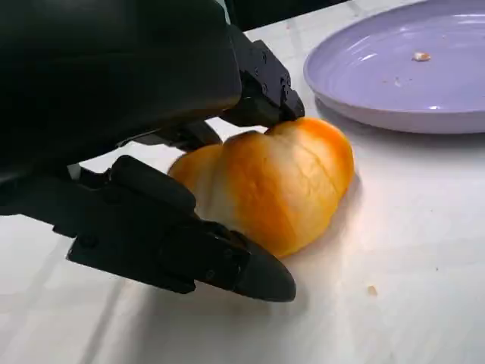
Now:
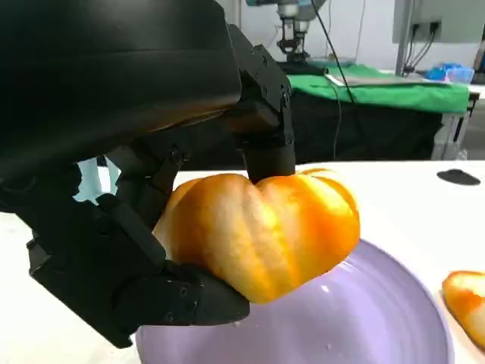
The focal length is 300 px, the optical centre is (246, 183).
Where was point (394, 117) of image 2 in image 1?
out of view
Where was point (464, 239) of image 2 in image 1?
out of view
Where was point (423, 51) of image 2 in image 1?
out of view
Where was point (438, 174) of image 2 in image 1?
out of view
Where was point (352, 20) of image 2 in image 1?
out of view
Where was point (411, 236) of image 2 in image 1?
out of view
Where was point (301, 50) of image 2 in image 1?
out of view
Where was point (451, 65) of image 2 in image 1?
out of view
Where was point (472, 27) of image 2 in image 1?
out of view
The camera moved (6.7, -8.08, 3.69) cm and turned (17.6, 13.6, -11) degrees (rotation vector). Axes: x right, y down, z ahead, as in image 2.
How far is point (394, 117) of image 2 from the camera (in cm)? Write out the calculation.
Match in image 1: out of view, so can't triangulate
Depth ~ 77.2 cm
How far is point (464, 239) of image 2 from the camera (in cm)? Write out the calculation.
Match in image 1: out of view, so can't triangulate
Depth ~ 30.8 cm
